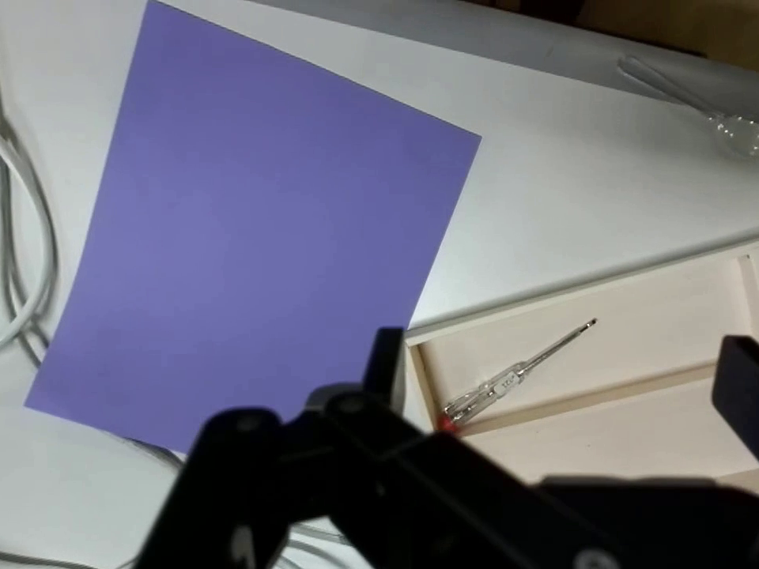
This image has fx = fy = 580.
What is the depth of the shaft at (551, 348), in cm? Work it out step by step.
Physical size ≈ 7.0 cm
Edge pixels: (519, 372), (594, 318)
Size in the image = √((594 − 519)² + (372 − 318)²) = 92 px
Distance = focal length × physical size ÷ size in the image = 580 × 7.0 ÷ 92 = 44.1 cm
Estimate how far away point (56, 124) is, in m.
0.435
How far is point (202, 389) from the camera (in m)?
0.468
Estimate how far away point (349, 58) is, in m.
0.413
